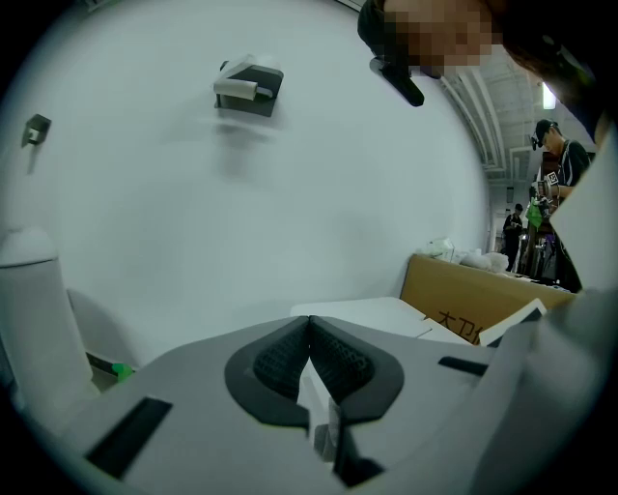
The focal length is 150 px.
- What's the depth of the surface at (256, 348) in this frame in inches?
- Looks like 2.5 inches.
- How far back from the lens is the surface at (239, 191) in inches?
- About 14.4 inches from the camera.
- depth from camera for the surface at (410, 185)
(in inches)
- The camera is 22.6 inches from the surface at (410, 185).
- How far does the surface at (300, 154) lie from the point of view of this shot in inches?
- The camera is 15.7 inches from the surface at (300, 154).
